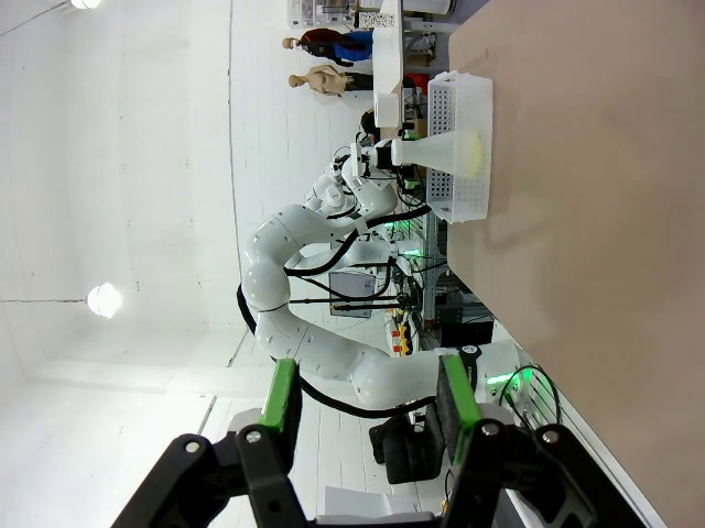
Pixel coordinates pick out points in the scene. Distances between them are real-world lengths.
From pixel (245,128), how far is pixel (573,337)? Round it.
=> Around 3.9 m.
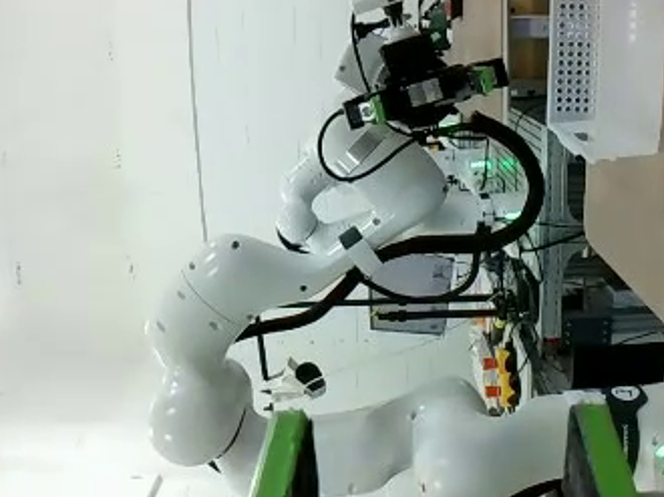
From pixel (131,186), how far is pixel (580,21)? Round it.
=> Around 3.7 m.
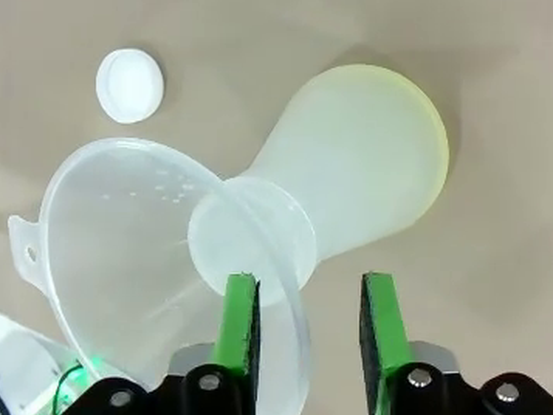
From pixel (84,377), how far is pixel (231,347)? Round it.
=> Around 0.7 m.
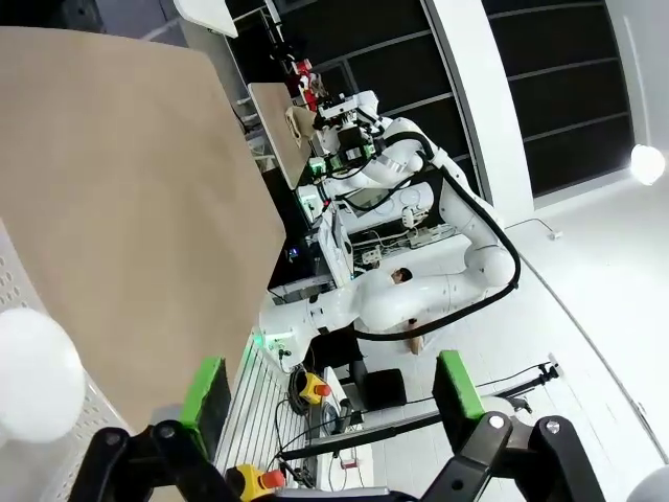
From pixel (355,29), how far is pixel (431,110)? Round it.
=> Around 1.5 m.
